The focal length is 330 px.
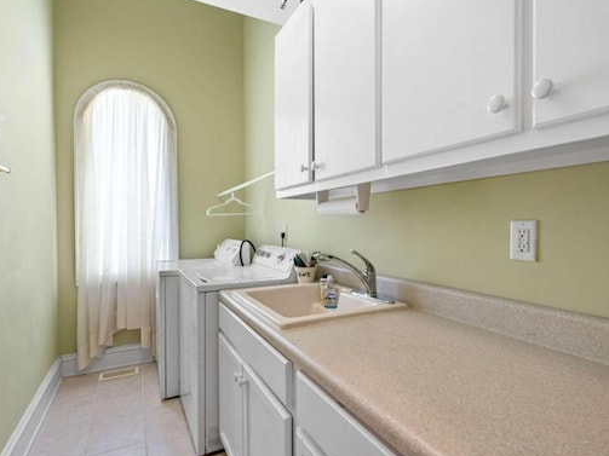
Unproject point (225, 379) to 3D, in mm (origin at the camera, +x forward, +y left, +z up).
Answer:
(1556, 373, -716)

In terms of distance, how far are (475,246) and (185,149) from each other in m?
2.65

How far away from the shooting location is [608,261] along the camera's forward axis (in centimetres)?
81

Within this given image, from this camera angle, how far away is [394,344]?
0.92m

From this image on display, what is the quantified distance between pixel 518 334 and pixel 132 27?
346cm

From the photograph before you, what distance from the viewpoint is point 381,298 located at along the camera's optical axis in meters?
1.39

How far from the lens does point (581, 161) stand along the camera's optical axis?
2.76 feet

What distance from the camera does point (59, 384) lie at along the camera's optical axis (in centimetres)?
248

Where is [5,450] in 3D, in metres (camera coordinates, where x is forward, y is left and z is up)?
(1.49, 1.36, -1.01)

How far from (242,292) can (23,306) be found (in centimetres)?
126

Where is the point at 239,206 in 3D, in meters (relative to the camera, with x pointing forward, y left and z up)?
(3.23, 0.65, 0.22)

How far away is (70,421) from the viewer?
2034 mm

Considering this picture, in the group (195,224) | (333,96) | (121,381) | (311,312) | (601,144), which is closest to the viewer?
(601,144)

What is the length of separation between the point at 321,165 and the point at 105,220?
2.19 metres

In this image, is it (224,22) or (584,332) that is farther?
(224,22)

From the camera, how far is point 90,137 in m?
2.63

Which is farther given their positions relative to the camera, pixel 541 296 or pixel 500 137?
pixel 541 296

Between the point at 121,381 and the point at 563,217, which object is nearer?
the point at 563,217

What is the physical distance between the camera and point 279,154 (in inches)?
65.6

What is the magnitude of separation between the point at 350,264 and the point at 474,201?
664mm

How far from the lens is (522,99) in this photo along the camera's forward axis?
67 centimetres

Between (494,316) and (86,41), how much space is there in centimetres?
338

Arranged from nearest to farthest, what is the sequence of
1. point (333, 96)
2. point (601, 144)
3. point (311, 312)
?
1. point (601, 144)
2. point (333, 96)
3. point (311, 312)
